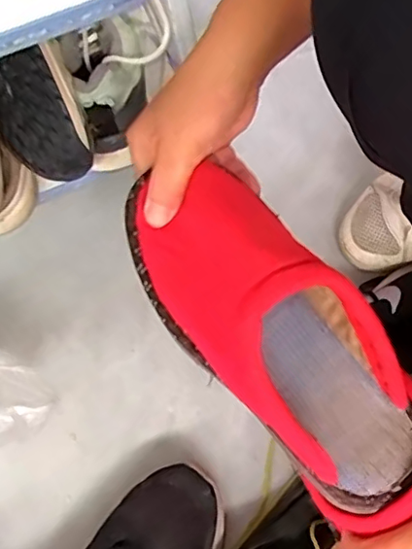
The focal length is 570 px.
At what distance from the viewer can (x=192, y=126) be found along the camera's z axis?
0.348 meters

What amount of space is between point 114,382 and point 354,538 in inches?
11.62

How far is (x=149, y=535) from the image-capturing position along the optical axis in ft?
1.486

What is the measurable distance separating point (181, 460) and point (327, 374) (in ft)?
0.750

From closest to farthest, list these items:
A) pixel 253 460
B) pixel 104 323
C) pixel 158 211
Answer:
pixel 158 211 → pixel 253 460 → pixel 104 323

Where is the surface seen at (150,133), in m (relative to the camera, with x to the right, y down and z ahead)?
(-0.033, -0.085, 0.366)

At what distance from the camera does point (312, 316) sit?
1.166ft

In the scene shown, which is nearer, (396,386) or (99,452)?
(396,386)

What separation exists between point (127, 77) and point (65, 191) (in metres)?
0.131

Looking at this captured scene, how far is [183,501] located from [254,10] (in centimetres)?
36.1

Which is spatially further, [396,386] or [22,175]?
[22,175]

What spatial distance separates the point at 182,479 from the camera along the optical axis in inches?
18.28

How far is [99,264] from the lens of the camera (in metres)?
0.583

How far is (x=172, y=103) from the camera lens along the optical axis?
0.355 m

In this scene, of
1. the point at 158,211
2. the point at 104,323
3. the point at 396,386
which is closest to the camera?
the point at 396,386

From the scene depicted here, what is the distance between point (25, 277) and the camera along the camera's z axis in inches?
22.73

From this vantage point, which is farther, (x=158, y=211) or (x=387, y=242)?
(x=387, y=242)

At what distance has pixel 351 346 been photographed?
33.5 cm

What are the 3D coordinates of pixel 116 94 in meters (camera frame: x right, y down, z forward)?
(-0.071, -0.145, 0.493)

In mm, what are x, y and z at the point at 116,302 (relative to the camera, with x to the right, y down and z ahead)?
(-86, 29, 568)

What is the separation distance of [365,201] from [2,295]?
1.173 ft

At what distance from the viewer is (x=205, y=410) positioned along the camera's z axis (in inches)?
20.84

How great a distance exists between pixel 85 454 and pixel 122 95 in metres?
0.318
